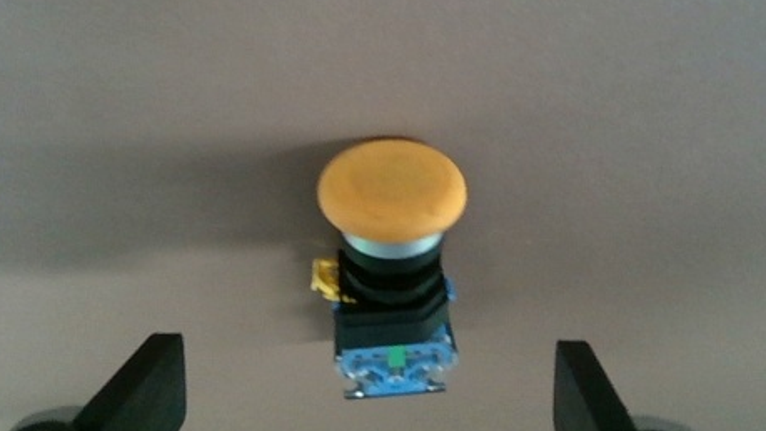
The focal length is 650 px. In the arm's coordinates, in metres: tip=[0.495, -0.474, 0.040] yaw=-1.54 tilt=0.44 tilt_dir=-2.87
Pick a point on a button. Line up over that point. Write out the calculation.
Button: at (391, 251)
Spot straight below the gripper: (365, 317)
Error right in the picture ~ 0.008 m
Error up in the picture ~ 0.027 m
Picture right, in the arm's axes = (cos(yaw), sin(yaw)) = (cos(-1.54), sin(-1.54)) = (0.031, -1.000)
Picture up, in the arm's axes = (-sin(yaw), cos(yaw)) = (1.000, 0.031)
Move = error right * picture right + error up * picture up = 0.008 * (0.031, -1.000) + 0.027 * (1.000, 0.031) = (0.027, -0.007) m
Goal = tip + move = (0.495, -0.474) + (0.027, -0.007) = (0.522, -0.481) m
Length of the move = sqrt(0.027**2 + (-0.007)**2) = 0.028 m
Lined up before the move (within 0.02 m)? 0.028 >= 0.02, so no
